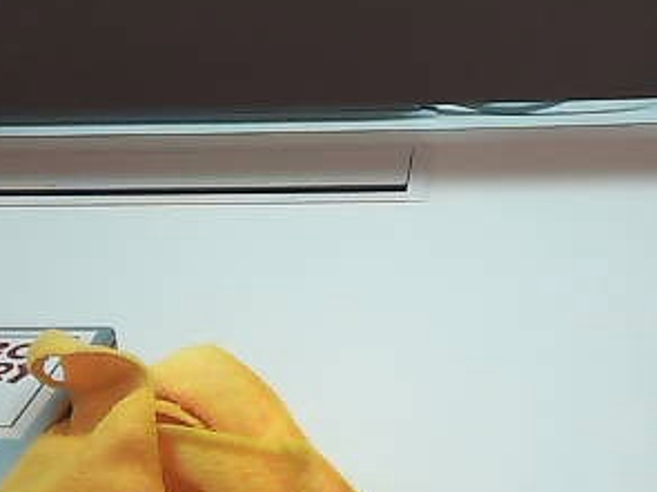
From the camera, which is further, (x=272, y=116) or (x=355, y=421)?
(x=272, y=116)

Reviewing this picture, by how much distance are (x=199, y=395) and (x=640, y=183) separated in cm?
40.2

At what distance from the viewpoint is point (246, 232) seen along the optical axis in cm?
61.9

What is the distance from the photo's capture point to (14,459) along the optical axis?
1.225 ft

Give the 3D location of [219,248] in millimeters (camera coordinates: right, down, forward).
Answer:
(-64, 2, 600)

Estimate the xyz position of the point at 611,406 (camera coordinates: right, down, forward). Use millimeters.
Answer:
(118, 67, 415)

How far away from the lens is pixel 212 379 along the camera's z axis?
36.1 cm

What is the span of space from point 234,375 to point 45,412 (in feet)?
0.297

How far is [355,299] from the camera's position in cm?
52.5

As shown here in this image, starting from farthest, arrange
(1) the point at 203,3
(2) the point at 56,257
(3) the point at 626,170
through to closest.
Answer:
(1) the point at 203,3
(3) the point at 626,170
(2) the point at 56,257

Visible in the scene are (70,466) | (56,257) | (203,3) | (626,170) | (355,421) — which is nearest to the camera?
(70,466)

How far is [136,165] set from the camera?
751mm

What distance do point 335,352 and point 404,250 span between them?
0.404ft

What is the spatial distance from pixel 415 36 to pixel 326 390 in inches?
15.09

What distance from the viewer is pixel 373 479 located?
1.247 feet

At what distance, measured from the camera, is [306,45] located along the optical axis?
2.515 feet

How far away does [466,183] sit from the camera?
2.216 feet

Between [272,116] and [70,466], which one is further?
[272,116]

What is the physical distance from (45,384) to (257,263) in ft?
0.593

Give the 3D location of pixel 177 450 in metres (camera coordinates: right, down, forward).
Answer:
(-0.050, 0.067, 0.328)

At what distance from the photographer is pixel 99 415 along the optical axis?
0.360 meters

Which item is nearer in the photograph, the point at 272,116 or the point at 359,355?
the point at 359,355
